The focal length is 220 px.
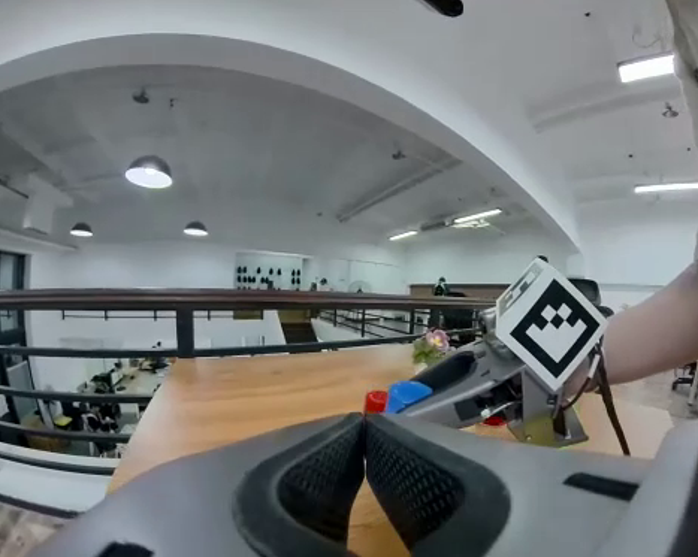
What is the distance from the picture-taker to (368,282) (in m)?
5.240

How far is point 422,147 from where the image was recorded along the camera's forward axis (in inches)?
122.46

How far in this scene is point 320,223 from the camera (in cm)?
566.3

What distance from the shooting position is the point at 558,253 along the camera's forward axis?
3.558 meters

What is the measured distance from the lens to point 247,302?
0.801 metres

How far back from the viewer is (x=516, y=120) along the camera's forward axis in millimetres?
1993

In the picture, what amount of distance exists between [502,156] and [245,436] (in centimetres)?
244.1

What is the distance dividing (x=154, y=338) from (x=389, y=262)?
584.0 cm

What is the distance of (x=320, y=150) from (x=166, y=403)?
12.615 ft

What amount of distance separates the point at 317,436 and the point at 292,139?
3.867 meters

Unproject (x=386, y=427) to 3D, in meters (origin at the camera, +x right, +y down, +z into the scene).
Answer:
(0.015, 0.063, 0.082)

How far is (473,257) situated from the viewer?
4707mm

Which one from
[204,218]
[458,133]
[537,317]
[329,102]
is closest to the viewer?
[537,317]

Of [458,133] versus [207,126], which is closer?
[458,133]

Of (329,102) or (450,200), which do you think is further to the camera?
(450,200)

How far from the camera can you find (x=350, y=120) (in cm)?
273.8

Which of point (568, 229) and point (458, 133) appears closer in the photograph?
point (458, 133)

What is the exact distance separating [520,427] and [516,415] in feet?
0.049

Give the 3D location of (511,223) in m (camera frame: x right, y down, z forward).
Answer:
(3.559, -1.309, 4.269)

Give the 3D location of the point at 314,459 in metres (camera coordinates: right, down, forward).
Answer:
(-0.013, 0.064, 0.065)

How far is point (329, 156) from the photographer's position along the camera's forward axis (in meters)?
3.579

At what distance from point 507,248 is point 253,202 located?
5.796m

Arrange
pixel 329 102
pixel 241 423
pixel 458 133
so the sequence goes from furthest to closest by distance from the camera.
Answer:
pixel 329 102 → pixel 458 133 → pixel 241 423
